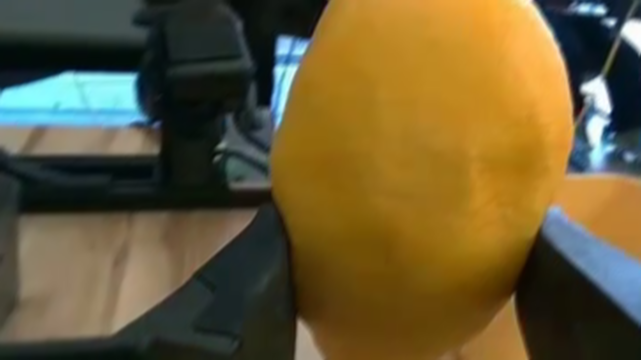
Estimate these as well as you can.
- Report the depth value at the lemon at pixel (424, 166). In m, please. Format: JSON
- {"answer_m": 0.083}
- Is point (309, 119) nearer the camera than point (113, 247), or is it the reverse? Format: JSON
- {"answer": "point (309, 119)"}
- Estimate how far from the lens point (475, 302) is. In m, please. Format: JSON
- {"answer_m": 0.090}
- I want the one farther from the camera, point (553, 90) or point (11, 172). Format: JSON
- {"answer": "point (11, 172)"}
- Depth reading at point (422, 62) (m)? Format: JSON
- {"answer_m": 0.082}
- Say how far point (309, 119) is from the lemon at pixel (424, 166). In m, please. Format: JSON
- {"answer_m": 0.020}
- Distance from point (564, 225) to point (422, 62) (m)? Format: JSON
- {"answer_m": 0.037}
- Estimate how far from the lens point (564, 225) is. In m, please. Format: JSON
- {"answer_m": 0.092}
